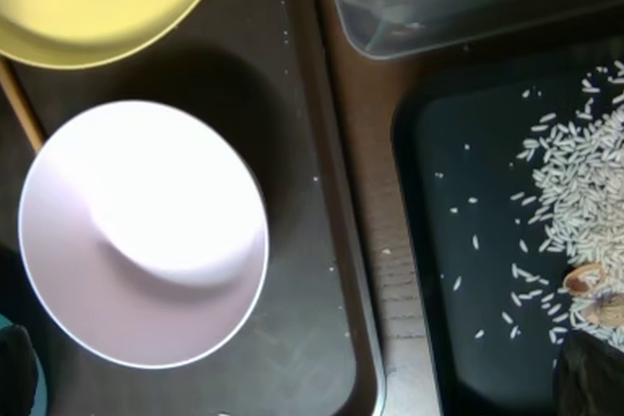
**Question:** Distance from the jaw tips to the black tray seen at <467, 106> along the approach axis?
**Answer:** about 163 millimeters

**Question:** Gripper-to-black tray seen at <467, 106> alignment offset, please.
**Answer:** 81 millimeters right, then 3 millimeters up

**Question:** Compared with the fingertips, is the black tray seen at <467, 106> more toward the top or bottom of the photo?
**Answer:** top

